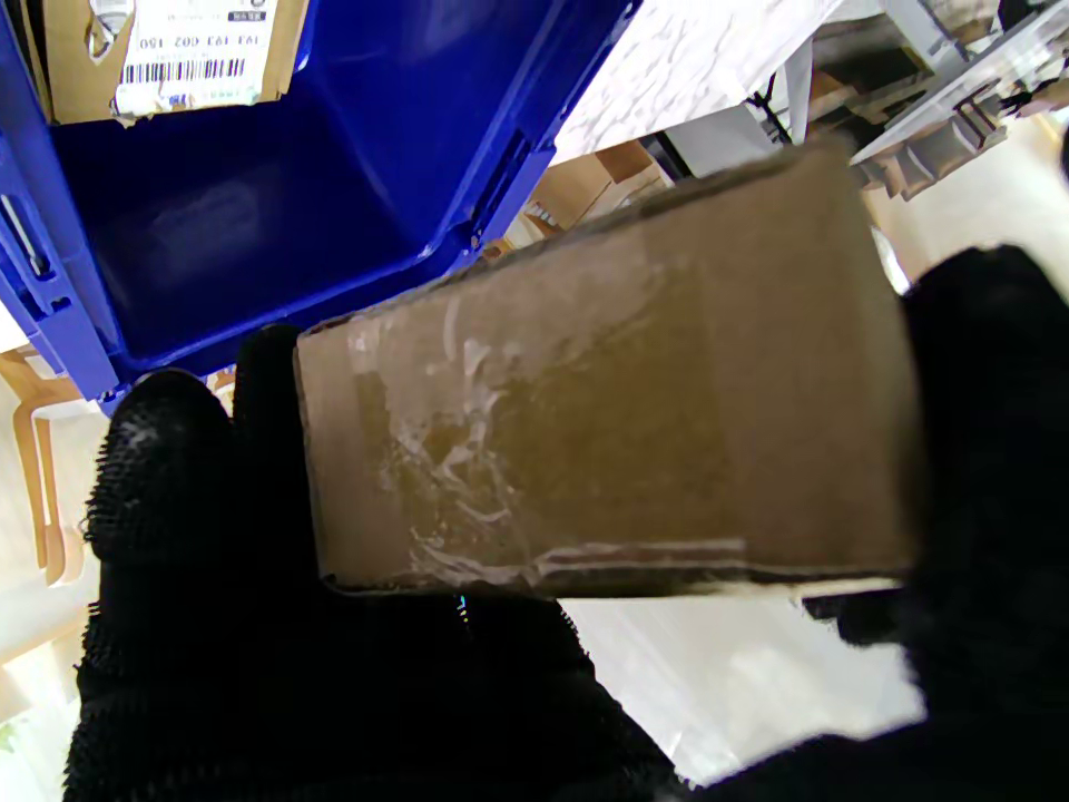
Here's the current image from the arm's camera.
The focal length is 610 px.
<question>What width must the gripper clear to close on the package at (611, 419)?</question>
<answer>4.3 centimetres.</answer>
